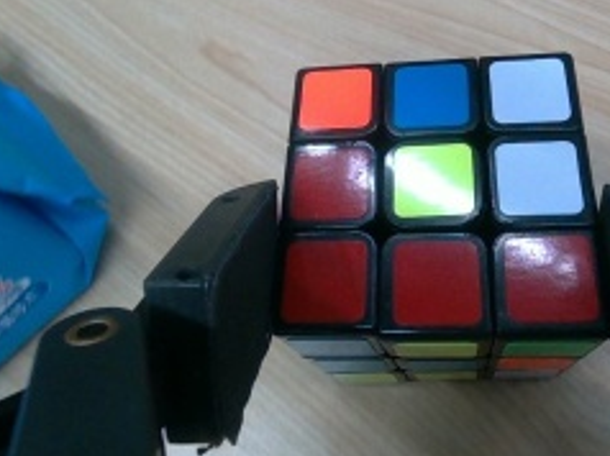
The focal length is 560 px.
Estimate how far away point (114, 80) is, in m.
0.198
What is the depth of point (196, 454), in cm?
14.0
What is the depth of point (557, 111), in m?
0.093
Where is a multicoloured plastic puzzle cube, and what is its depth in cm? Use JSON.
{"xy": [439, 219], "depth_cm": 8.8}
